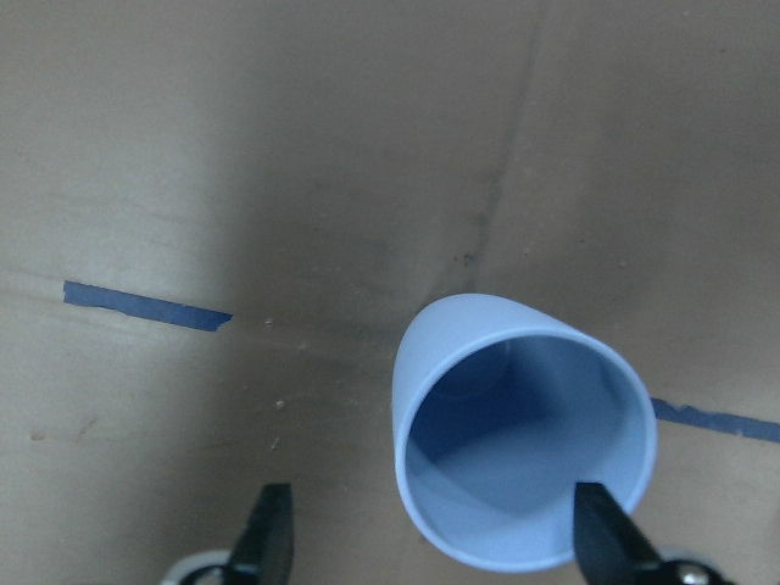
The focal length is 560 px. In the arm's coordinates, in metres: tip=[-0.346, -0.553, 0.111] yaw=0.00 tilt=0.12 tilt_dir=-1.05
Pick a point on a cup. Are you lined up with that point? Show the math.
Cup: pixel (516, 408)
Where the gripper would land: (405, 369)
Gap right in the image: about 0.047 m
Gap up in the image: about -0.011 m
Image right, in the arm's axes = (cos(yaw), sin(yaw)) = (cos(0.00), sin(0.00)) = (1.000, 0.000)
Image up, in the arm's axes = (-sin(yaw), cos(yaw)) = (0.000, 1.000)
Move = gap right * image right + gap up * image up = 0.047 * (1.000, 0.000) + (-0.011) * (0.000, 1.000) = (0.047, -0.011) m
New position = tip + move = (-0.346, -0.553) + (0.047, -0.011) = (-0.299, -0.564) m
Distance to move = sqrt(0.047^2 + (-0.011)^2) = 0.048 m
Lined up (within 0.02 m)? 0.048 >= 0.02, so no
